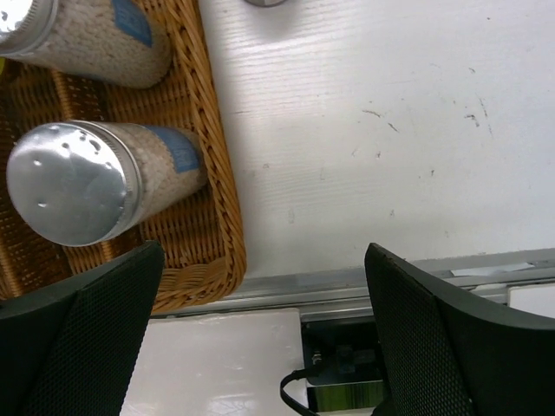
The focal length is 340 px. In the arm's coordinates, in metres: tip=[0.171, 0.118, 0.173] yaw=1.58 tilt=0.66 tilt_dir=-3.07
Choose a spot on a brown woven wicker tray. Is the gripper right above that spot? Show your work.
Brown woven wicker tray: at (199, 231)
Going straight down, the gripper lands at: (280, 190)
Error right in the image ≈ -0.073 m
Error up in the image ≈ -0.038 m
Image right, in the arm's axes = (cos(yaw), sin(yaw)) = (cos(1.58), sin(1.58)) = (-0.009, 1.000)
Image up, in the arm's axes = (-sin(yaw), cos(yaw)) = (-1.000, -0.009)
Move = error right * image right + error up * image up = -0.073 * (-0.009, 1.000) + (-0.038) * (-1.000, -0.009) = (0.039, -0.073) m
Goal = tip + move = (0.171, 0.118) + (0.039, -0.073) = (0.210, 0.045) m
Length of the move = sqrt(0.039^2 + (-0.073)^2) = 0.083 m
Lined up (within 0.02 m)? 0.083 >= 0.02, so no
